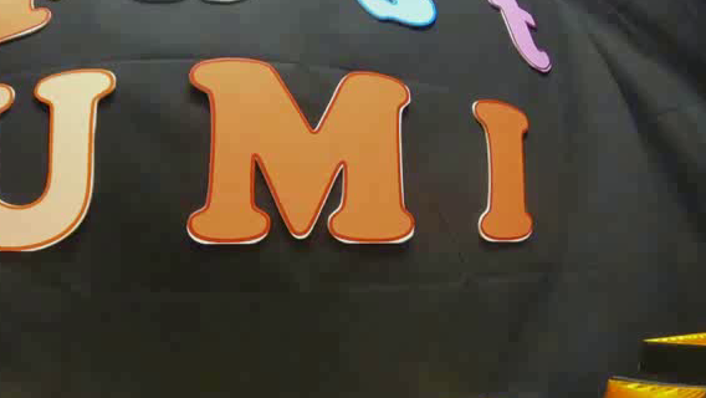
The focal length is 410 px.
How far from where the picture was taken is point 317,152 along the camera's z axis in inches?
24.42

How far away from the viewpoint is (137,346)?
47.0 cm

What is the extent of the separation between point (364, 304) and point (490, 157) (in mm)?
433

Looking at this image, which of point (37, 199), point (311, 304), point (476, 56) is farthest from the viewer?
point (476, 56)

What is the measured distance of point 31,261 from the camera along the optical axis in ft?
1.356

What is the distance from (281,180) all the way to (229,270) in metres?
0.170

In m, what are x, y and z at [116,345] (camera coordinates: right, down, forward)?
(-0.327, 0.239, 0.456)

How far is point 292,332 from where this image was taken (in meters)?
0.578

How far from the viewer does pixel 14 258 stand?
15.79 inches

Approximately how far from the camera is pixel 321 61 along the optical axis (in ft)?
2.177

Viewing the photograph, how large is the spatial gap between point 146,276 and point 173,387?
20.3 centimetres

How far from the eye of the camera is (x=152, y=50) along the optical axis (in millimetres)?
543

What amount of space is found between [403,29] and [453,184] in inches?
14.39

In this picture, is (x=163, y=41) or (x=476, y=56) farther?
(x=476, y=56)

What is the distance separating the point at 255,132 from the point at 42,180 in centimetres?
32.8

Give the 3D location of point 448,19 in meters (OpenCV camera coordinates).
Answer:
(0.263, -0.468, 0.836)

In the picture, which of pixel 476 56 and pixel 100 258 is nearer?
pixel 100 258

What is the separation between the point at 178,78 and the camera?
55.0 cm

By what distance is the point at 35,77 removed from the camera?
1.489 feet

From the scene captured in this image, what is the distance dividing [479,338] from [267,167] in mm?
557

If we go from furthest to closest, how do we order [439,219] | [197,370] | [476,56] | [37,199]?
[476,56] > [439,219] > [197,370] > [37,199]

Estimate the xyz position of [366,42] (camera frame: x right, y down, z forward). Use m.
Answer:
(0.049, -0.334, 0.716)
